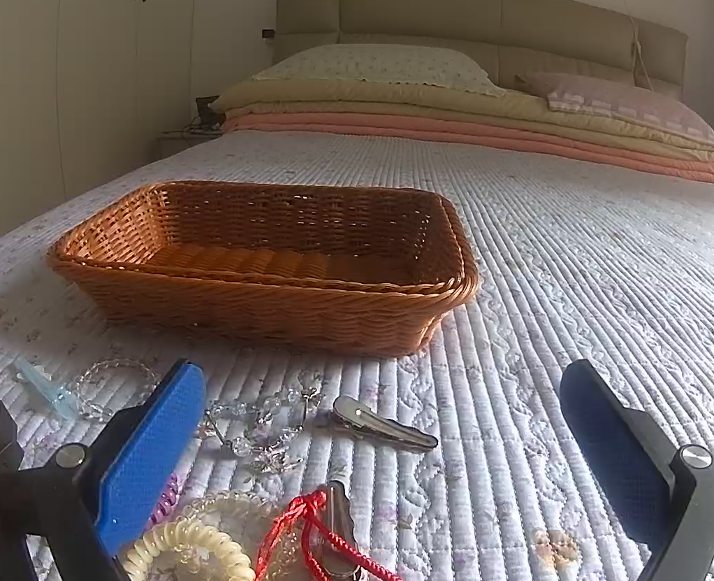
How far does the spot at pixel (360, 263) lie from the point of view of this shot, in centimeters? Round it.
Close to 37 cm.
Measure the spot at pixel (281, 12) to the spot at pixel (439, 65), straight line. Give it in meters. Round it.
Estimated: 0.90 m.
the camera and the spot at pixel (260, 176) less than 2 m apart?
Yes.
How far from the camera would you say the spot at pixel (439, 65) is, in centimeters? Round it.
Somewhere near 112 cm.
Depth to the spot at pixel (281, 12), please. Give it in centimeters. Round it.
I'd estimate 157 cm.
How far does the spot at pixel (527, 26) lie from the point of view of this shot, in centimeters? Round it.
The depth is 142 cm.
